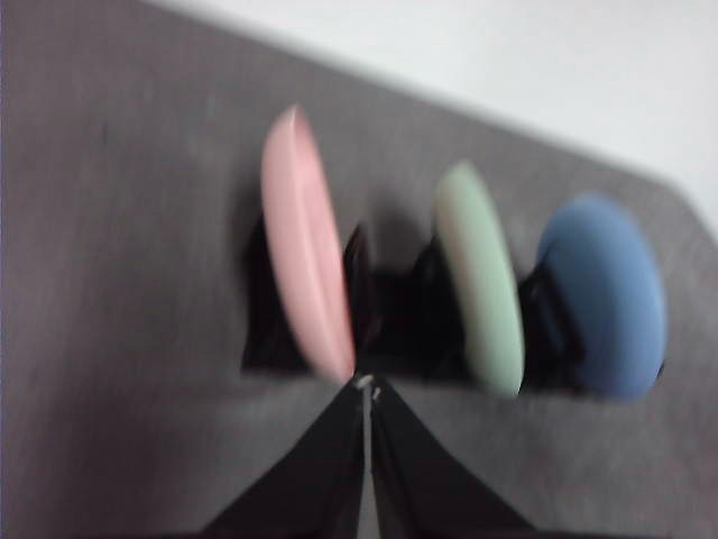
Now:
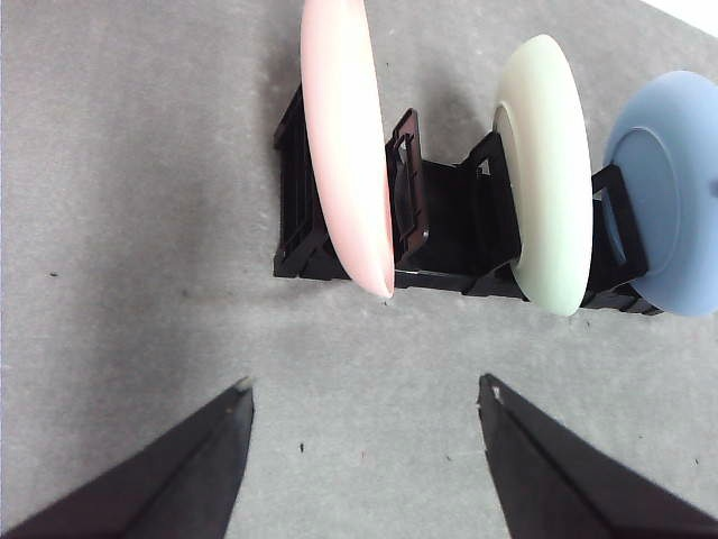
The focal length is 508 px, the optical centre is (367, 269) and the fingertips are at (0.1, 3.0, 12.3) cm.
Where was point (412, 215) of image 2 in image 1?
[366, 308]
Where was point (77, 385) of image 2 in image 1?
[53, 477]
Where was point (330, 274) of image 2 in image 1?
[295, 368]
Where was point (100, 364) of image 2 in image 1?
[76, 456]
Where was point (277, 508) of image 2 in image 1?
out of view
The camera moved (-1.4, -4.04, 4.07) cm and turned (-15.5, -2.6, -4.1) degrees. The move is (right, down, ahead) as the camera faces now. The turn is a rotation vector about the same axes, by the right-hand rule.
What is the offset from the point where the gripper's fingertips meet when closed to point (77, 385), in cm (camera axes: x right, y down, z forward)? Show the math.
In image 1: (53, 477)
Lens distortion: small
Corrected for the turn = (53, 477) rotated by (15.5, 2.6, 4.1) degrees = (94, 307)
Shift in y = 307 − 385 = -78 px
Pixels from centre = 307 − 269 = 38 px
Depth = (focal length × move down − pixels from centre × move ahead) ÷ shift = (508 × (-4.04) − 38 × 4.07) ÷ (-78) = (-2052.32 − 154.66) ÷ (-78) = -2206.98 ÷ (-78) = 28.3 cm
Right of the camera ≈ -16.0 cm
Down from the camera ≈ 6.4 cm
From the fingertips = (right, down, depth) − fingertips = (-16.0, 6.4, 28.3) − (0.1, 3.0, 12.3) = (-16.1, 3.4, 16.0) cm
Is that point where the fingertips would close? no
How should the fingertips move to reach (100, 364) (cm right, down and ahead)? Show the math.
In image 1: (76, 456)
Lens distortion: small
Corrected for the turn = (76, 456) rotated by (15.5, 2.6, 4.1) degrees = (113, 290)
Shift in y = 290 − 364 = -74 px
Pixels from centre = 290 − 269 = 21 px
Depth = (focal length × move down − pixels from centre × move ahead) ÷ shift = (508 × (-4.04) − 21 × 4.07) ÷ (-74) = (-2052.32 − 85.47) ÷ (-74) = -2137.79 ÷ (-74) = 28.9 cm
Right of the camera = (x − centre x) × depth ÷ focal length = (100 − 367) × 28.9 ÷ 508 = -15.2 cm
Down from the camera = (y − centre y) × depth ÷ focal length = (364 − 269) × 28.9 ÷ 508 = 5.4 cm
From the fingertips = (right, down, depth) − fingertips = (-15.2, 5.4, 28.9) − (0.1, 3.0, 12.3) = (-15.3, 2.4, 16.6) cm
Is that point where the fingertips would close? no
